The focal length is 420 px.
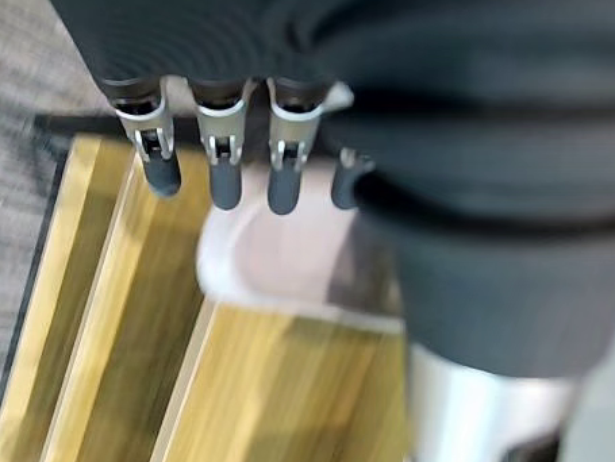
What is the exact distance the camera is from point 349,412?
432mm

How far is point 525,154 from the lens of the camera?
48mm

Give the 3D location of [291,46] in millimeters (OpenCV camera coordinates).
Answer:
(-3, -29, 71)

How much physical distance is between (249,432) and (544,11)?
0.372m

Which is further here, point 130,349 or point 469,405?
point 130,349

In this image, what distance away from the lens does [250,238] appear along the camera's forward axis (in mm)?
266

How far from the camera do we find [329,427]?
429mm

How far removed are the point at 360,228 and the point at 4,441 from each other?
22.81 inches

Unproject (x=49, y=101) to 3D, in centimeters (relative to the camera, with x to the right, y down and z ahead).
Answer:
(-34.8, -17.3, 57.2)

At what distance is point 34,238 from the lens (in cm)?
59.4

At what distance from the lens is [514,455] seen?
6.0 centimetres

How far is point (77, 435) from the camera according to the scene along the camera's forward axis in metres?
0.417

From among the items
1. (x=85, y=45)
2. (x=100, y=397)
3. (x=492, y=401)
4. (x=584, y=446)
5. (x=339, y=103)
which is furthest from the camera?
(x=100, y=397)

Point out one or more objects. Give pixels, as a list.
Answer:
- single grey slipper (279, 260)

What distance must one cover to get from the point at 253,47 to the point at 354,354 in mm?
390

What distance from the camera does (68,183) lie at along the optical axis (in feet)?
1.733

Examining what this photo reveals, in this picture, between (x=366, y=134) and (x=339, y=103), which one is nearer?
(x=366, y=134)
